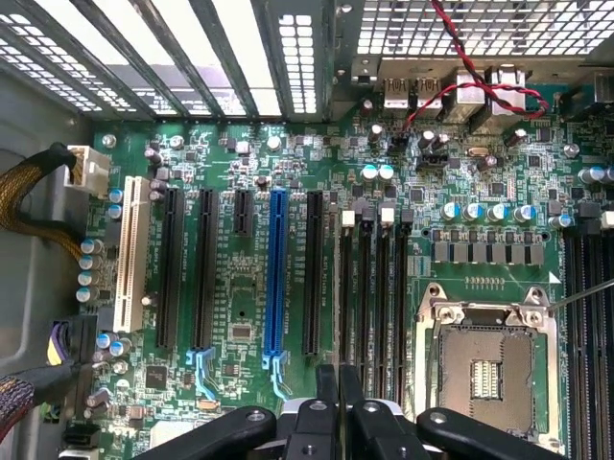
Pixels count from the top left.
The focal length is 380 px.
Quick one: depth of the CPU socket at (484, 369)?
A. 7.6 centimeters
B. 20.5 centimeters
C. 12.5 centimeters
B.
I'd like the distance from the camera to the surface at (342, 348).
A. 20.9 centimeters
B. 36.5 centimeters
A.
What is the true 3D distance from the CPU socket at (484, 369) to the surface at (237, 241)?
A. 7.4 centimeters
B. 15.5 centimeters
B.
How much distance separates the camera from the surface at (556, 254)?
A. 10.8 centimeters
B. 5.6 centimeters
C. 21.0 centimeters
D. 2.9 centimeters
C.
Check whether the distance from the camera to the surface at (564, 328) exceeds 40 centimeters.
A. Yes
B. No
B.
